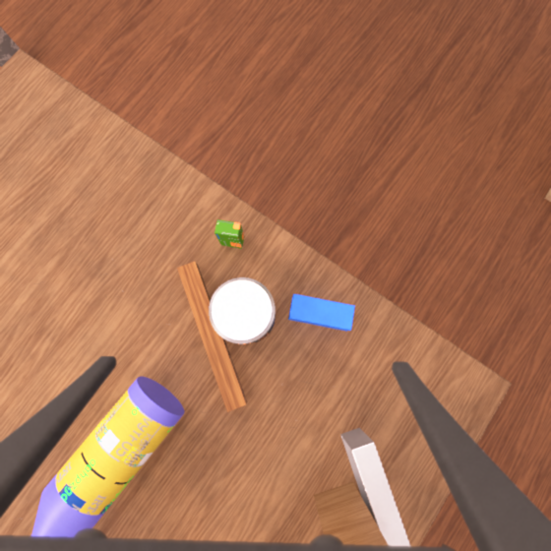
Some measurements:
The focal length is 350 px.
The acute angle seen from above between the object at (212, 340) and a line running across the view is 69 degrees.
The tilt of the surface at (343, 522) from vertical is 0 degrees.
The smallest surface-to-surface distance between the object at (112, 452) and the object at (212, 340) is 4.7 centimetres.
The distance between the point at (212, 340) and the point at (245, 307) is 12.0 centimetres.
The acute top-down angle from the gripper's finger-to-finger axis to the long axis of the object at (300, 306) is 10 degrees.
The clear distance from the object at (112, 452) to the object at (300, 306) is 16.8 centimetres.
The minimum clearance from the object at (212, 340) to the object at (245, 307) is 0.8 centimetres.
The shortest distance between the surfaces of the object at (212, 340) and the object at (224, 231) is 4.1 centimetres.
